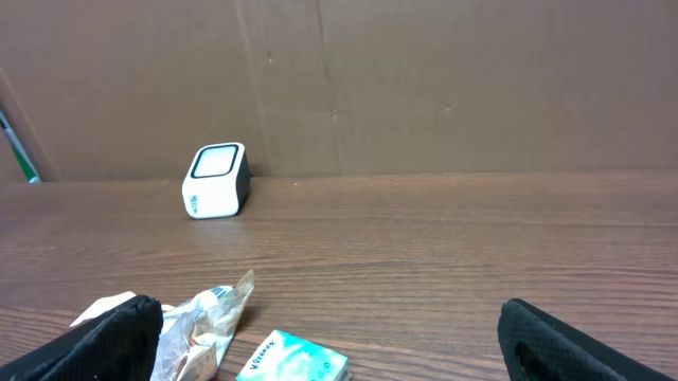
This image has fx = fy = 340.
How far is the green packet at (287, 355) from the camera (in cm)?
27.7
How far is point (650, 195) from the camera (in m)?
0.458
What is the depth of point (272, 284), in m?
0.393
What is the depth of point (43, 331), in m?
0.369
